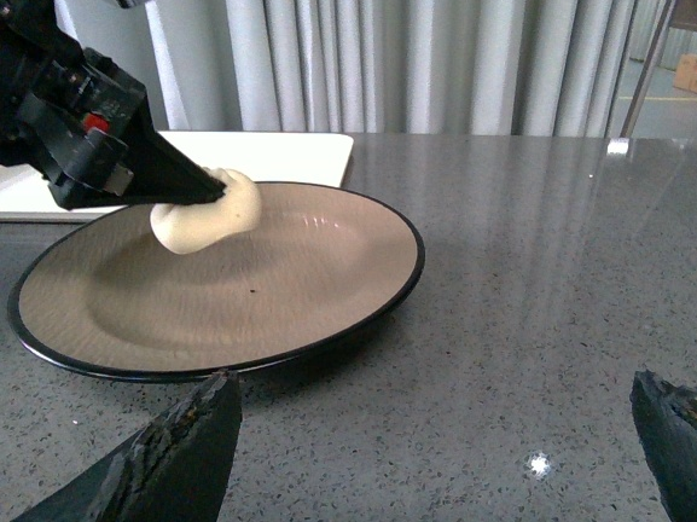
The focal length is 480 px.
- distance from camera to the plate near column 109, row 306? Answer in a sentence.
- It's roughly 0.262m from the lens.
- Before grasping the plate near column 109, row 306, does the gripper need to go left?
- yep
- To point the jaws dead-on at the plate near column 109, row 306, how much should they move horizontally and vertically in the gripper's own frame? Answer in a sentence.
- Move 0.161m to the left and 0.076m down.
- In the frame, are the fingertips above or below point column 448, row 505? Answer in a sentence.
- The fingertips appear above point column 448, row 505 in the frame.
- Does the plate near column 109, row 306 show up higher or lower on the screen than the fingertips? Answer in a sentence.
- The plate near column 109, row 306 is higher in the image.
